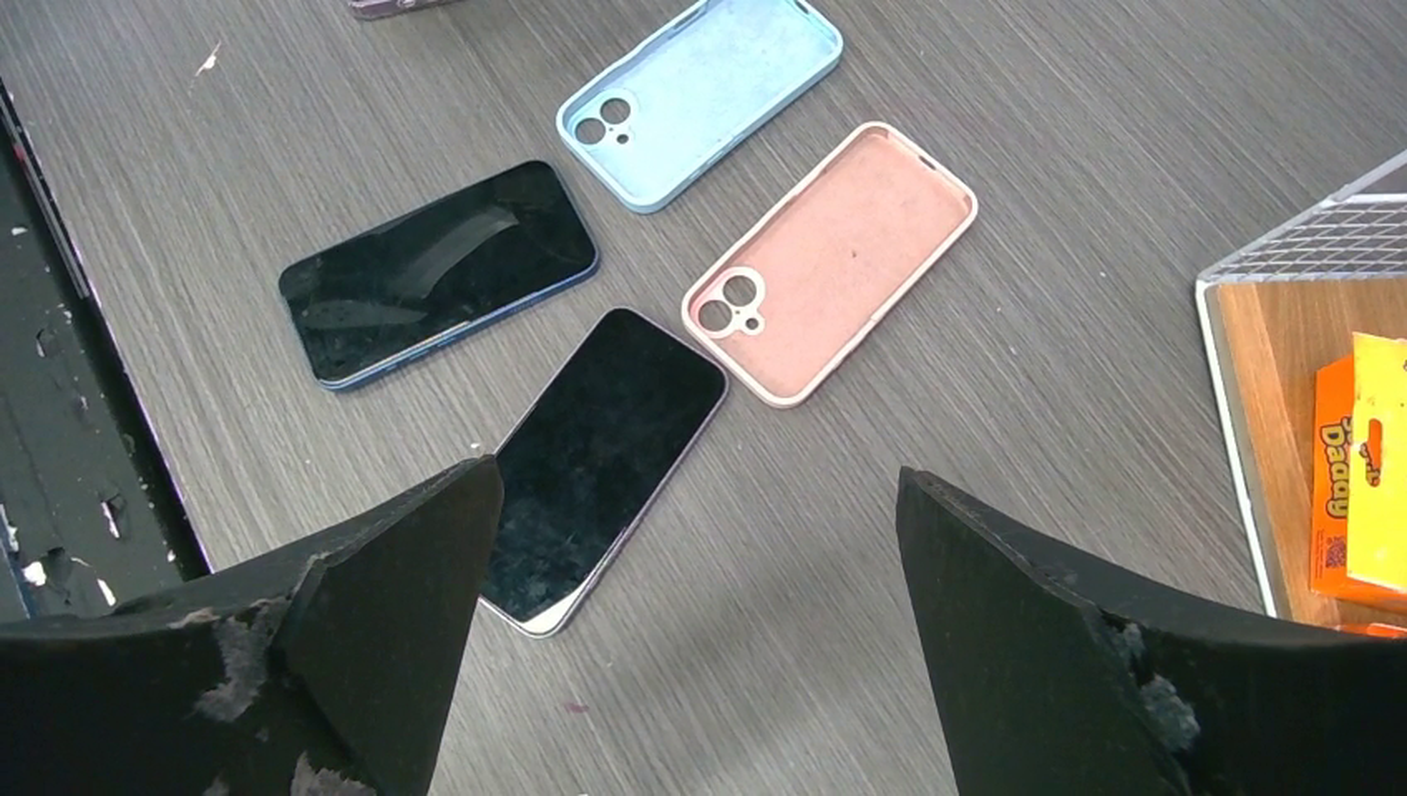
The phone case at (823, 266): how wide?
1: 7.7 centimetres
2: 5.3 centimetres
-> 1
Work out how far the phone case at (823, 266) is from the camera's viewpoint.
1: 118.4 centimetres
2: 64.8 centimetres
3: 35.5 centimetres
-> 3
